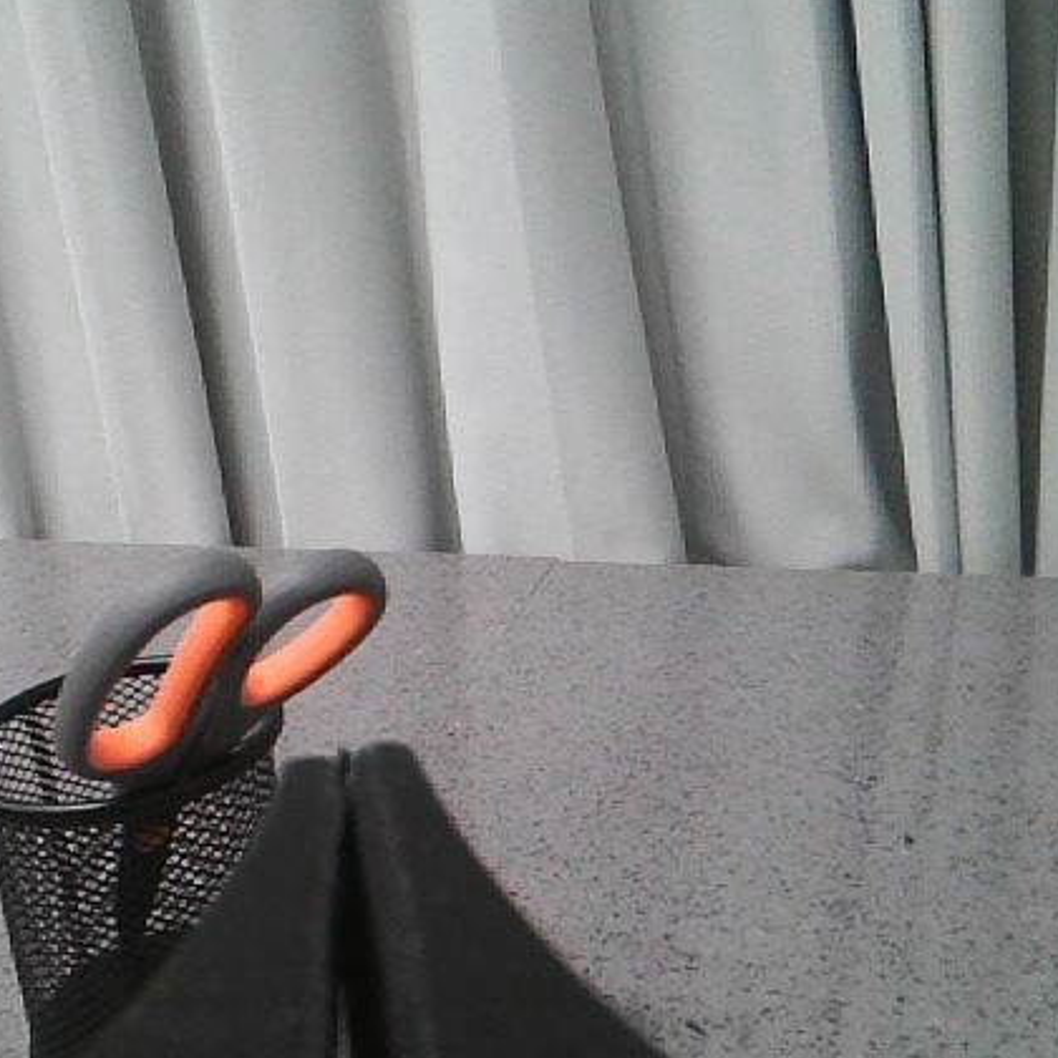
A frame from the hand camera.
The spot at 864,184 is 19 cm above the table.
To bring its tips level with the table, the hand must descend 18 cm.
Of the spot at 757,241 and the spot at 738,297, the spot at 757,241 is higher.
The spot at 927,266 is 15 cm above the table.
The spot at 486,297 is 15 cm above the table.
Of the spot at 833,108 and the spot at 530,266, the spot at 530,266 is lower.
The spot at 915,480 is 4 cm above the table.
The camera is 25 cm above the table.
